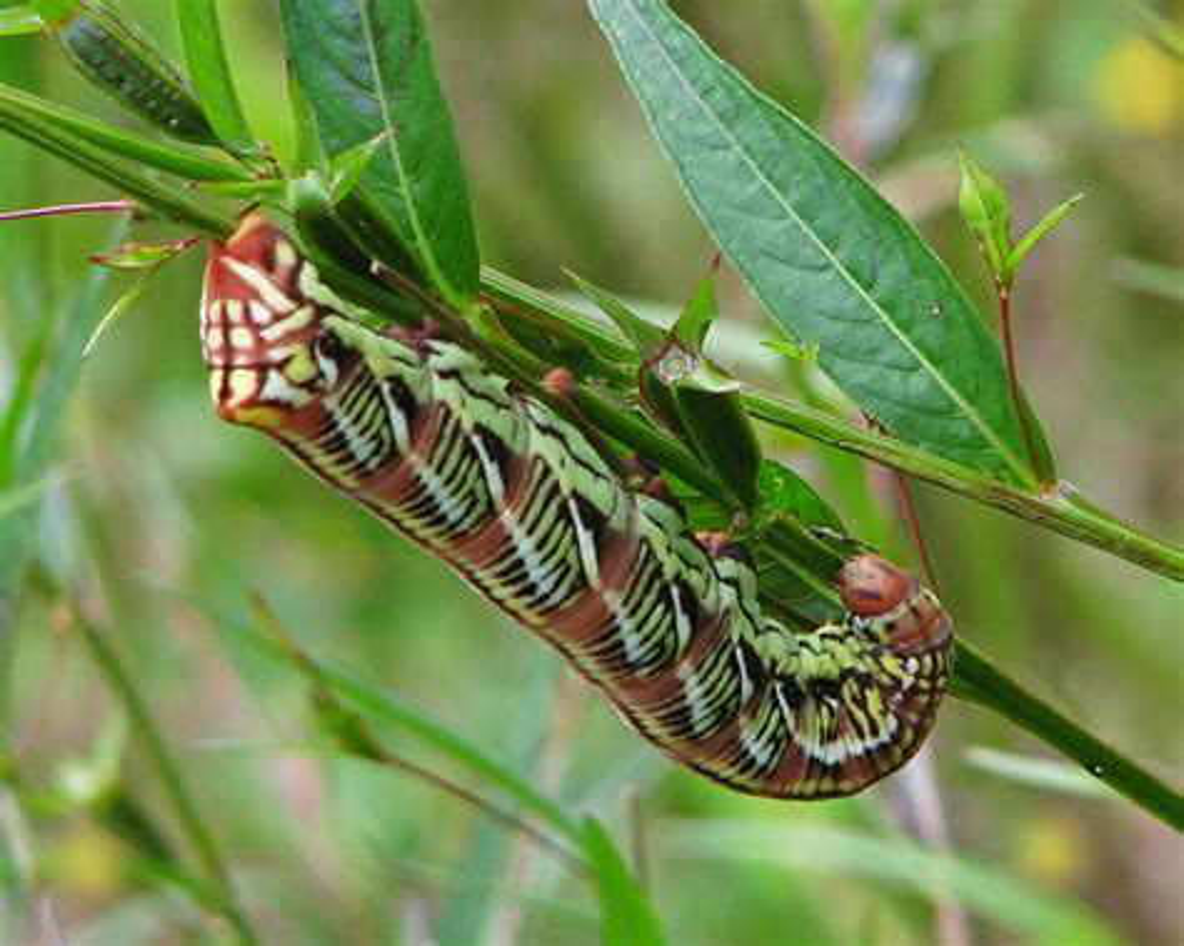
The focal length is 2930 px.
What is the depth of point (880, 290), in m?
0.231
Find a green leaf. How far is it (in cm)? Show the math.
Position in the image: (985, 213)
Edges: (962, 148), (1005, 280)
Size in pixels = sqrt((1005 - 962)^2 + (280 - 148)^2) = 139 px
True size ≈ 1.0 cm
Depth = focal length * true size / size in pixels = 2930 * 1.0 / 139 = 21.1 cm
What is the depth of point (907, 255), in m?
0.231
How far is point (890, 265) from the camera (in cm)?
23.1
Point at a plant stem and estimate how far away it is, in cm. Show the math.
Position in the image: (1015, 378)
Edges: (997, 283), (1037, 482)
Size in pixels = sqrt((1037 - 997)^2 + (482 - 283)^2) = 203 px
True size ≈ 1.5 cm
Depth = focal length * true size / size in pixels = 2930 * 1.5 / 203 = 21.7 cm
